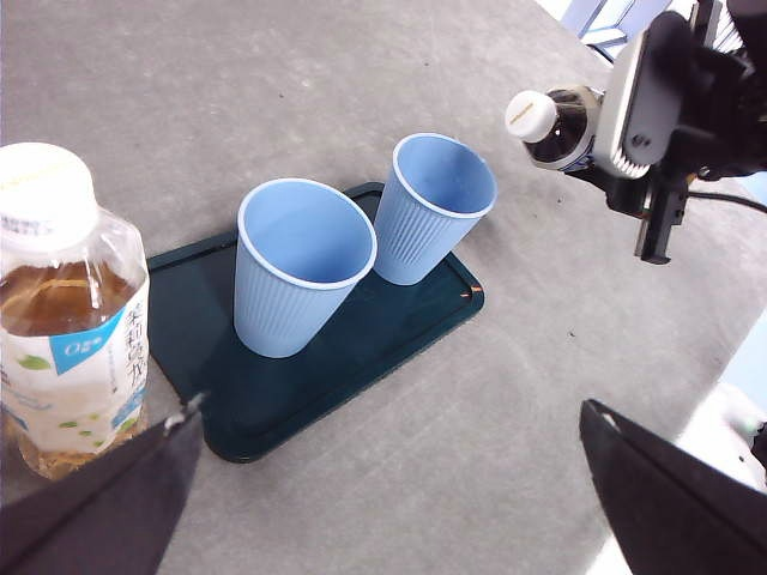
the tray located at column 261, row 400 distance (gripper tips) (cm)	26
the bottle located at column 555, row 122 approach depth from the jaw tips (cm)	24
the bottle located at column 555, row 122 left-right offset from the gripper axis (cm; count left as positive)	-10
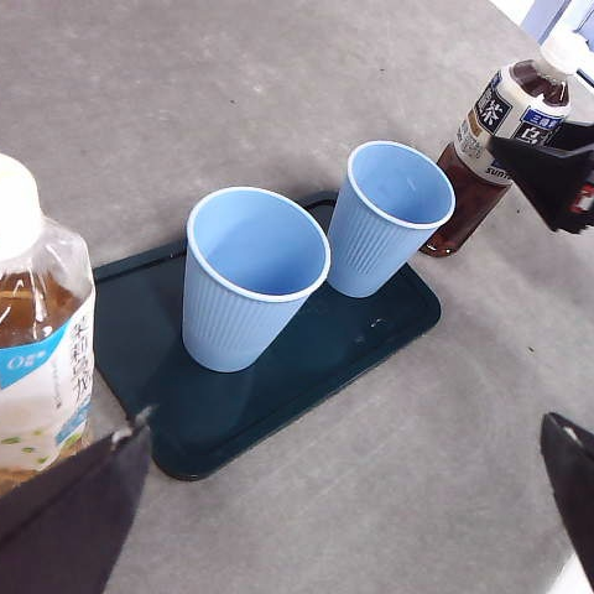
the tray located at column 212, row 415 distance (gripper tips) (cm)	26
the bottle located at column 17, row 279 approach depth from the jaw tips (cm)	6
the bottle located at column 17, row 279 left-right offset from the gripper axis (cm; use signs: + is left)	+10
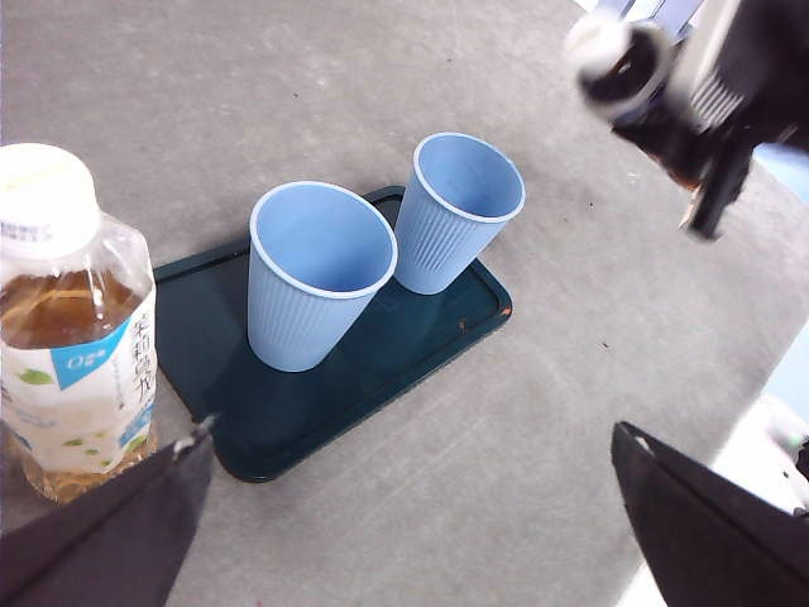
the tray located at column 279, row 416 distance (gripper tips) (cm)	26
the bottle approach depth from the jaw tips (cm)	6
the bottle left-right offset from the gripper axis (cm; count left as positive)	+10
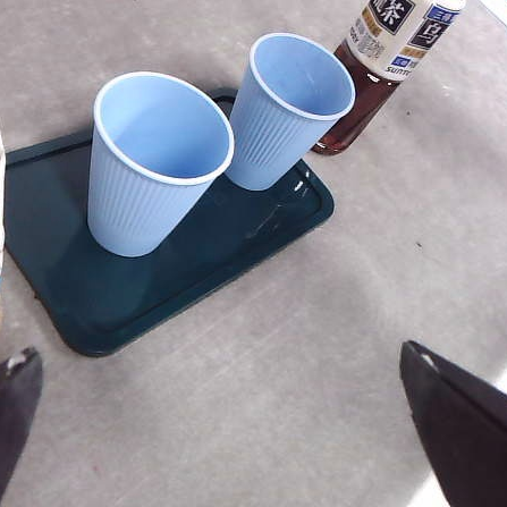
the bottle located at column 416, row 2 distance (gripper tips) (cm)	35
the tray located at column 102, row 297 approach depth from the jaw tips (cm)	21
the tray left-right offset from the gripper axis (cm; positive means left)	+8
